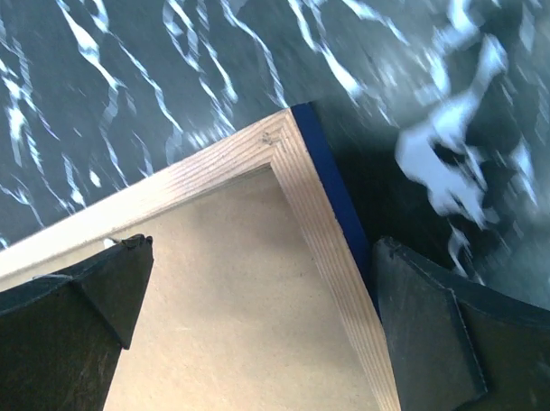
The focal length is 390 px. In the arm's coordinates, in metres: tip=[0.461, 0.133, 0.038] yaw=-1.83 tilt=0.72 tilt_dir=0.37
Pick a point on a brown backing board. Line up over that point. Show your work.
Brown backing board: at (265, 145)
Where the gripper would land: (279, 228)
Error right in the picture ≈ -0.001 m
Error up in the picture ≈ 0.037 m
Picture right, in the arm's axes = (cos(yaw), sin(yaw)) = (cos(-1.83), sin(-1.83)) = (-0.256, -0.967)
Picture up, in the arm's axes = (-sin(yaw), cos(yaw)) = (0.967, -0.256)
Move = error right × picture right + error up × picture up = -0.001 × (-0.256, -0.967) + 0.037 × (0.967, -0.256) = (0.036, -0.009) m
Goal = tip + move = (0.461, 0.133) + (0.036, -0.009) = (0.497, 0.124) m
Distance to move = √(0.036² + (-0.009)²) = 0.037 m
Already lined up (within 0.02 m)? 0.037 ≥ 0.02, so no
